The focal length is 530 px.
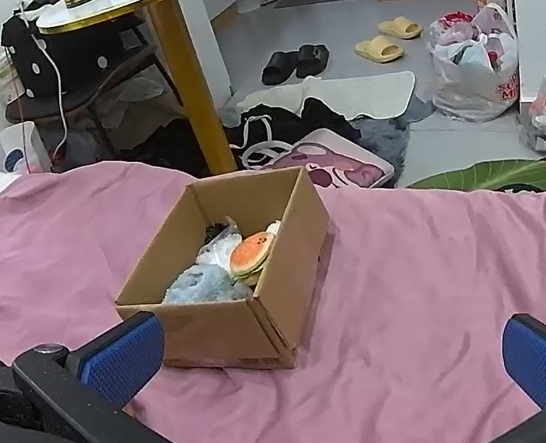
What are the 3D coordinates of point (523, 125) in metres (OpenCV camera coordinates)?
(0.700, -0.266, 1.341)

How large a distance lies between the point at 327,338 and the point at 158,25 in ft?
2.909

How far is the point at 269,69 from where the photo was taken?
6.641 feet

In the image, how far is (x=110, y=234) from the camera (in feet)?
2.364

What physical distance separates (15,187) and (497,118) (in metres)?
1.274

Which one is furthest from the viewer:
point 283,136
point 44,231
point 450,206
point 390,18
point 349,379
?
point 390,18

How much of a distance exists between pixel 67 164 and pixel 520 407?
147.1 centimetres

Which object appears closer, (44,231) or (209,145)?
(44,231)

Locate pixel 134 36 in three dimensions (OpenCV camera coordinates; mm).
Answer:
(-464, -596, 1610)

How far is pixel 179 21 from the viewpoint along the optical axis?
1.114m

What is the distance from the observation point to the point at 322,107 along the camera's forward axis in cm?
154.2

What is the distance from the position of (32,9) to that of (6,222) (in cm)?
79.1

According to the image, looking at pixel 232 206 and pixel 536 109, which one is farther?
pixel 536 109

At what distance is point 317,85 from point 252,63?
0.532 metres

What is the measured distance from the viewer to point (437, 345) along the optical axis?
1.442 ft

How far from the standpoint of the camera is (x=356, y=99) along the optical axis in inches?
68.09

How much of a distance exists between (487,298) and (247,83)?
5.953ft

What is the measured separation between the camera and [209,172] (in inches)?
56.07

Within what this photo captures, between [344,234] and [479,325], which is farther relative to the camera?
[344,234]

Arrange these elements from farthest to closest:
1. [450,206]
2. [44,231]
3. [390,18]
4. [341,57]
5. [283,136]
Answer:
[390,18] > [341,57] > [283,136] > [44,231] > [450,206]

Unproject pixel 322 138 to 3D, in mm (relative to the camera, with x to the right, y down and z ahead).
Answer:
(133, -228, 1422)

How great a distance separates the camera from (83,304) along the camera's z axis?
24.66 inches

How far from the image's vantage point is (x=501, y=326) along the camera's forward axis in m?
0.427
